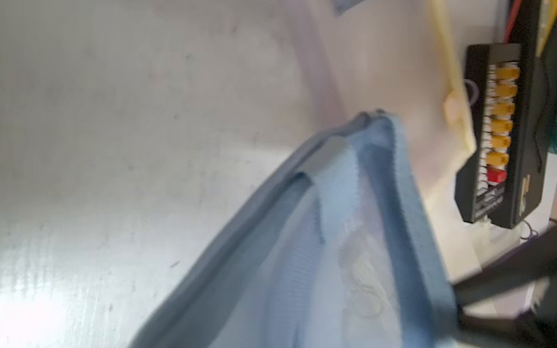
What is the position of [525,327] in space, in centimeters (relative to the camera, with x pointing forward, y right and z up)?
(15.9, 10.7, -6.2)

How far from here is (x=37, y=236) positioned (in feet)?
0.44

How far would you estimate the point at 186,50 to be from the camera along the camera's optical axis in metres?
0.15

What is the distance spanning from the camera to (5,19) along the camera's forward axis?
0.12 metres

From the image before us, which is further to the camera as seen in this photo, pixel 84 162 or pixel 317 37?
pixel 317 37

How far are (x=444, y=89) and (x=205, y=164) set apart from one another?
0.19 meters

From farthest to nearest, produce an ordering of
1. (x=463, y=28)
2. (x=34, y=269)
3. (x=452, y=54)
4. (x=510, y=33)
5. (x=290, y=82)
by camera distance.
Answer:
1. (x=510, y=33)
2. (x=463, y=28)
3. (x=452, y=54)
4. (x=290, y=82)
5. (x=34, y=269)

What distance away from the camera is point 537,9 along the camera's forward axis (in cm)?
31.8

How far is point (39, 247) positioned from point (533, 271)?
18.6 centimetres

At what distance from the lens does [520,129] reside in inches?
13.62

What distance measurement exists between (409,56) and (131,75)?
183mm

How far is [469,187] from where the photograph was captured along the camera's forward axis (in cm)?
32.2

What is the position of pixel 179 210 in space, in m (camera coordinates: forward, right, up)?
(0.165, -0.043, -0.015)

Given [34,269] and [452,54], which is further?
[452,54]

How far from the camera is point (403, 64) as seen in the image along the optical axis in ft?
0.81

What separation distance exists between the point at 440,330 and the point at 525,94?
10.90 inches

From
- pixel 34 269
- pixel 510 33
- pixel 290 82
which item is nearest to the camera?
pixel 34 269

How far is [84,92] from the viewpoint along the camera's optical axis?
0.13m

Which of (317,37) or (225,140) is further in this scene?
(317,37)

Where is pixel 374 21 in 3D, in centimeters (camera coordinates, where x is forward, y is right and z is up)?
(21.7, 5.7, 8.4)

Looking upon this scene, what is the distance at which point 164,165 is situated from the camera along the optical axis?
0.16 m

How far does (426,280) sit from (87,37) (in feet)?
0.49

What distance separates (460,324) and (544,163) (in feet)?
1.09
